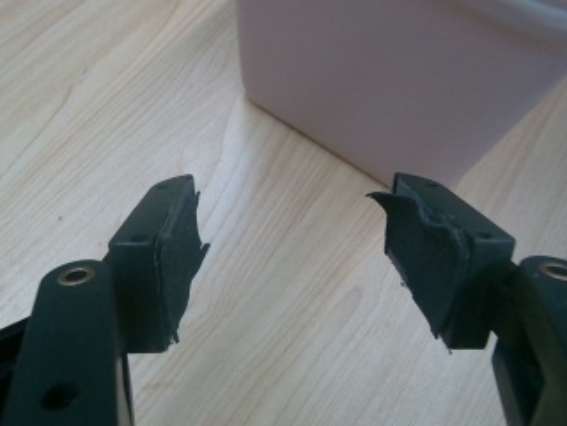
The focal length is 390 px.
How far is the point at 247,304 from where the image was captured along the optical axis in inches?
7.82

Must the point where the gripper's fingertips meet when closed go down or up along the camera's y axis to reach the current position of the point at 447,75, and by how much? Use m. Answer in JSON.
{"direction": "up", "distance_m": 0.047}

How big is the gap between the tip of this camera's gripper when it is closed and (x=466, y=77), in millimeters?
88

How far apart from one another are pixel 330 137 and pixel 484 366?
14.3 centimetres

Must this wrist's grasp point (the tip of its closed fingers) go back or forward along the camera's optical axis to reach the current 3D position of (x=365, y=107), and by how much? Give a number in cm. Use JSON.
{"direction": "forward", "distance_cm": 7.9}

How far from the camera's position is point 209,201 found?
0.724 ft

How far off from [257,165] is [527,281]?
0.175m

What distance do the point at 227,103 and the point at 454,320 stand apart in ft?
0.669

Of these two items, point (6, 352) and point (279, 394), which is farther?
point (279, 394)

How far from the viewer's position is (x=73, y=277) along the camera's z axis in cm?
7.3

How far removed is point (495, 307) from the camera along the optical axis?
8.1cm

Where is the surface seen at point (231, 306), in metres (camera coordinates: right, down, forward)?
(-0.027, 0.048, 0.198)

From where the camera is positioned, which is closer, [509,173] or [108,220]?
[108,220]

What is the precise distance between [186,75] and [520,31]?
0.653 ft

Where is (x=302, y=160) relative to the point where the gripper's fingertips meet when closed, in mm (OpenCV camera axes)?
(11, -27, 127)

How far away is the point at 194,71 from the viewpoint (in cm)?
26.0

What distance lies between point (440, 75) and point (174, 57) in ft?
0.611

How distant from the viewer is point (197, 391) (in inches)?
7.13

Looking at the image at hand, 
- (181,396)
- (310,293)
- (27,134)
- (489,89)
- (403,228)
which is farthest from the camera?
(27,134)

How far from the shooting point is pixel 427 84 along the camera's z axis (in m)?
0.155

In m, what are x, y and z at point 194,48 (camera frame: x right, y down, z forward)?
(-0.063, -0.116, 0.268)

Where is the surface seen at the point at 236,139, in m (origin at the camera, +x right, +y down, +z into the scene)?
(-0.030, -0.046, 0.239)

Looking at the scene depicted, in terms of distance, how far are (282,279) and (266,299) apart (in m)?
0.013

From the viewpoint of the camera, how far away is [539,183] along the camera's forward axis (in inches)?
9.36

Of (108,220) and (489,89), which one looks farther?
(108,220)

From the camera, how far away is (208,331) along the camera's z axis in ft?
0.631

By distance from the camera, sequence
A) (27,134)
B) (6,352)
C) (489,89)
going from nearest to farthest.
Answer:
(6,352) → (489,89) → (27,134)
